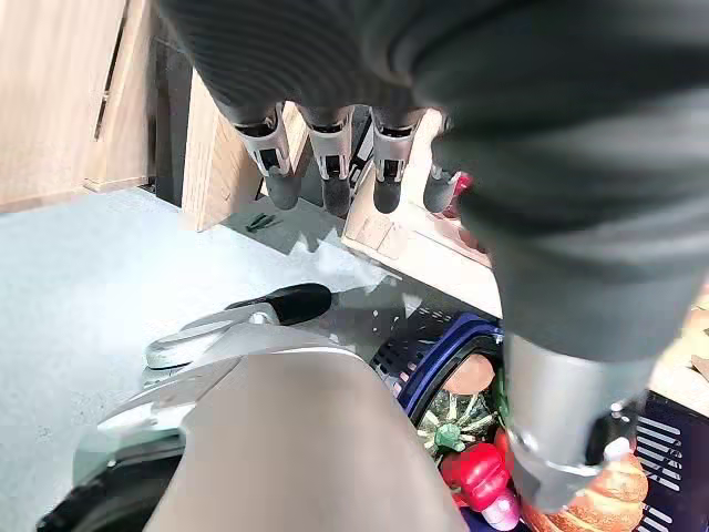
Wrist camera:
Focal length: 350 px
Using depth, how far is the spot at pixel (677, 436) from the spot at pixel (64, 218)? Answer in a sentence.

The vector from the spot at pixel (677, 436) to the spot at pixel (64, 218) has a length of 40 inches.

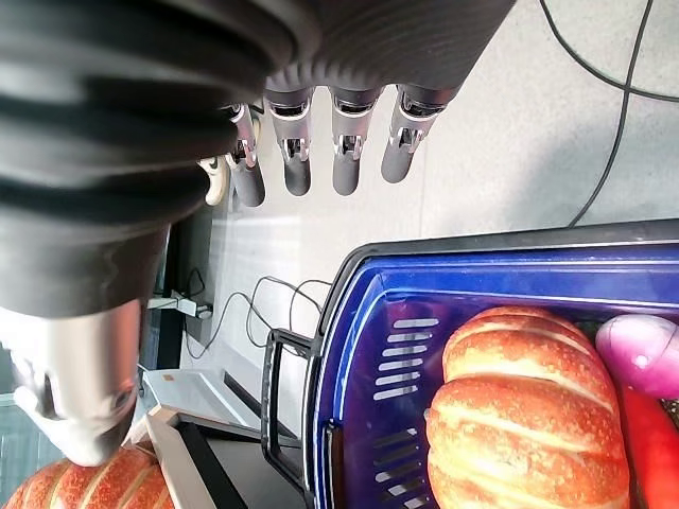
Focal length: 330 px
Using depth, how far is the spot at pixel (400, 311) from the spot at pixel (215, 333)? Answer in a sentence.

The vector from the spot at pixel (400, 311) to the spot at pixel (215, 333) has a length of 42 inches.

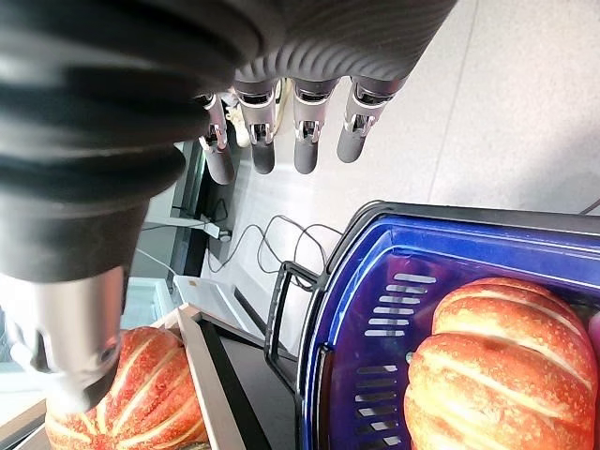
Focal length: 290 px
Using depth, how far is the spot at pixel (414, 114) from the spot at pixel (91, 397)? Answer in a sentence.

The vector from the spot at pixel (414, 114) to the spot at pixel (91, 397) has a length of 29 inches.

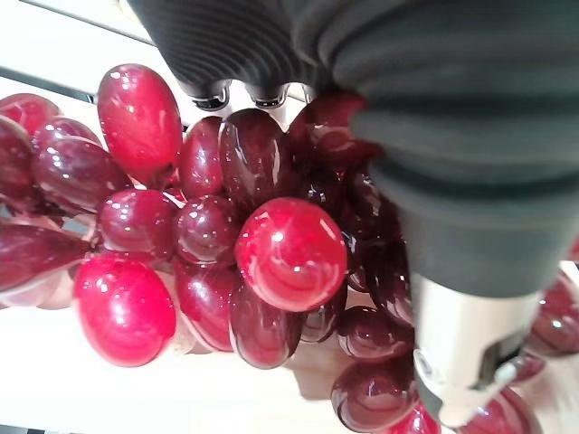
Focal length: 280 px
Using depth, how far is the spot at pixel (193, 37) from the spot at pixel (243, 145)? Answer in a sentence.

The vector from the spot at pixel (193, 37) to the spot at pixel (243, 145) has a length of 1 inch.

